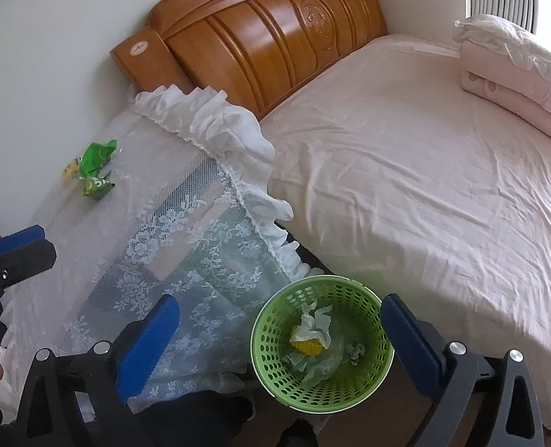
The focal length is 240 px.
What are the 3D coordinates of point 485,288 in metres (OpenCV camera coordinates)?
(0.427, 0.130, 0.348)

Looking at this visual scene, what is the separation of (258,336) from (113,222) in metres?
0.33

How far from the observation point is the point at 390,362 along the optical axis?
0.34 metres

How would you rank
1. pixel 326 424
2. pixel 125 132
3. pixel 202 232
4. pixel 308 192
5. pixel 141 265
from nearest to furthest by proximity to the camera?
pixel 141 265, pixel 202 232, pixel 125 132, pixel 308 192, pixel 326 424

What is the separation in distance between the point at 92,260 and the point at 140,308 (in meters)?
0.10

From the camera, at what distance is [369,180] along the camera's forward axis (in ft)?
1.88

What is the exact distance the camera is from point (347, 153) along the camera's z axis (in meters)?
0.63

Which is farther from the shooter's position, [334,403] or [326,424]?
[326,424]

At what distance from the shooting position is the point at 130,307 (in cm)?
27.9

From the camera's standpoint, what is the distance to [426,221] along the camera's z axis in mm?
473

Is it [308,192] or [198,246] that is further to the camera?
[308,192]

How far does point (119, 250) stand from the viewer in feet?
0.85

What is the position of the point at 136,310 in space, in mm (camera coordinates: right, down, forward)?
(-194, 120, 285)

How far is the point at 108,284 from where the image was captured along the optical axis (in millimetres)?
256

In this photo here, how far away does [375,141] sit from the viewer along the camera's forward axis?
635mm

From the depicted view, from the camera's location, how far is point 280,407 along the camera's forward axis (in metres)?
0.76

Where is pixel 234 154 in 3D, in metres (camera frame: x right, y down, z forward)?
(-0.052, -0.088, 0.301)

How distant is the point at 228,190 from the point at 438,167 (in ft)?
1.81

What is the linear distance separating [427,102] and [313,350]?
0.87 metres

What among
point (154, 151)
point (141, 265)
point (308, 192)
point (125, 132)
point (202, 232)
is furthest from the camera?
point (308, 192)

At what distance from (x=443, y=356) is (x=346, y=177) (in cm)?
57.0

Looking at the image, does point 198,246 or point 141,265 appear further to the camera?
point 198,246

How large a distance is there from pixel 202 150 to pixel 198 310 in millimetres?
254
